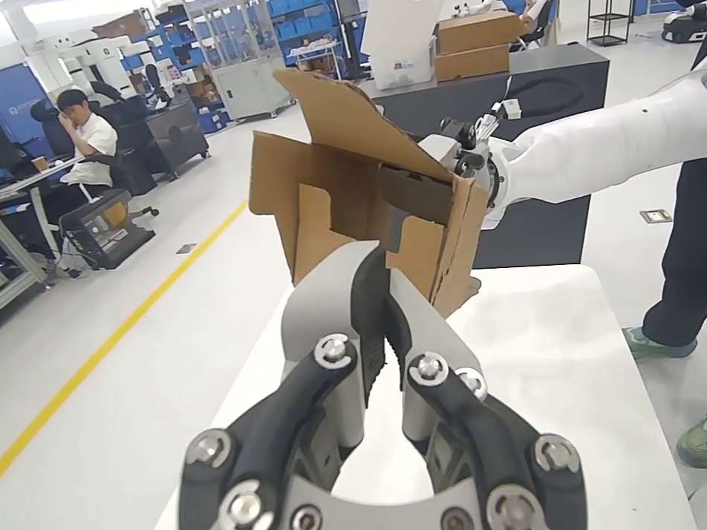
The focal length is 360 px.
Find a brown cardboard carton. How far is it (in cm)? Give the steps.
Position in the image: (497, 27)
Edge pixels: (438, 38), (523, 23)
Span in the image = sqrt((523 - 438)**2 + (38 - 23)**2) = 86 px
Physical span ~ 23.0 cm
Depth = focal length * physical span / span in the image = 360 * 23.0 / 86 = 96.3 cm
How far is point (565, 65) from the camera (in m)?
0.911
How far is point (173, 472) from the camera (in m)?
1.175
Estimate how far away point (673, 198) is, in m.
1.850
